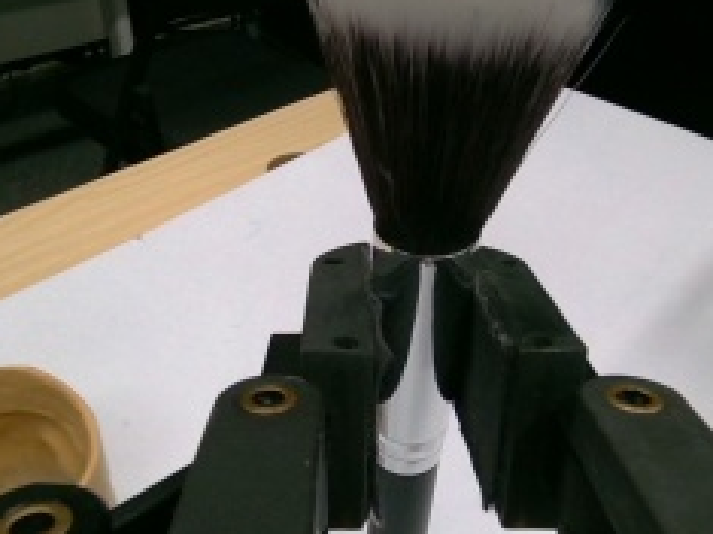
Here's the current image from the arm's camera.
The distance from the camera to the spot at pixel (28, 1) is 1.535 m.
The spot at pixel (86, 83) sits 1.051 m from the camera.
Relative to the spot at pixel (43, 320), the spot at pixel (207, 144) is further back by 0.194 m.
